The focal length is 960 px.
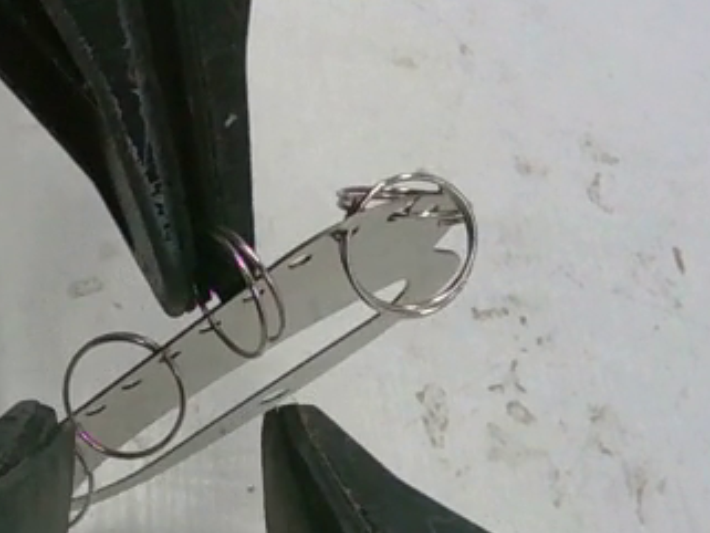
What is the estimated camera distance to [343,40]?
409 millimetres

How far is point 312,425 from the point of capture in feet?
0.42

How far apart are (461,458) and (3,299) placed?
15.8 cm

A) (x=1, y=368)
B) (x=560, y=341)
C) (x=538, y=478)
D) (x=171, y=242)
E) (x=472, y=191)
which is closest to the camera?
(x=171, y=242)

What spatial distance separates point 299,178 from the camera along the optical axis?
0.36m

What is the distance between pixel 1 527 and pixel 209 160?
0.216ft

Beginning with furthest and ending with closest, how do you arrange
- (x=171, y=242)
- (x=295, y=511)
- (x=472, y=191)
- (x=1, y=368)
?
(x=472, y=191), (x=1, y=368), (x=171, y=242), (x=295, y=511)

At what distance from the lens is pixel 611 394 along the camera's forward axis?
36.1cm

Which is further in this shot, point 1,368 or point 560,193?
point 560,193

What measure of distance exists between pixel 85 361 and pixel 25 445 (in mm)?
180

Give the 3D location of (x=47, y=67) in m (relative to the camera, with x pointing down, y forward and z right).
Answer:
(-0.034, 0.158, -0.052)

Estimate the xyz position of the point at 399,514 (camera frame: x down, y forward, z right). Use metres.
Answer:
(0.025, 0.097, 0.004)

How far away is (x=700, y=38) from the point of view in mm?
496

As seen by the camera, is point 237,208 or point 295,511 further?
point 237,208

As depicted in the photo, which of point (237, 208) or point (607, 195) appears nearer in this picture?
point (237, 208)

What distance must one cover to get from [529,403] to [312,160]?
11.8 cm

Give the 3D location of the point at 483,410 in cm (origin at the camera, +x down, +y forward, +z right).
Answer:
(4.9, 33.7, 4.2)

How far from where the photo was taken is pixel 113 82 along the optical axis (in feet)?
0.43

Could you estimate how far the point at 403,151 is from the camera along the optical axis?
1.272 ft

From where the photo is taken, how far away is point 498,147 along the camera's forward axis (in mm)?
408

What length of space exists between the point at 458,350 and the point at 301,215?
73mm

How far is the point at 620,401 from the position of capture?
0.36 m

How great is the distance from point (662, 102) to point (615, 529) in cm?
21.0
